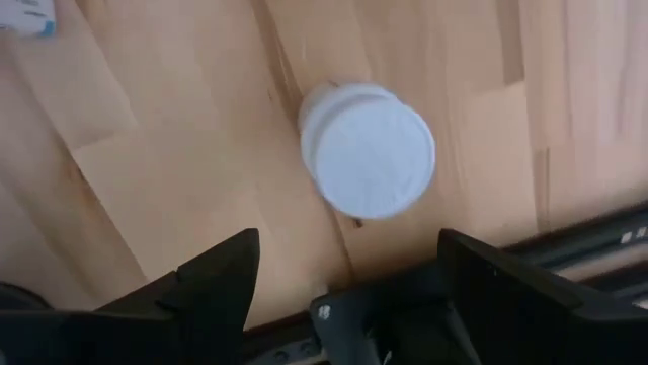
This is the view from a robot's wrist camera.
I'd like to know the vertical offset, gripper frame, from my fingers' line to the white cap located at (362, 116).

4.1cm up

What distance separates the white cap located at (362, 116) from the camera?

9.6cm

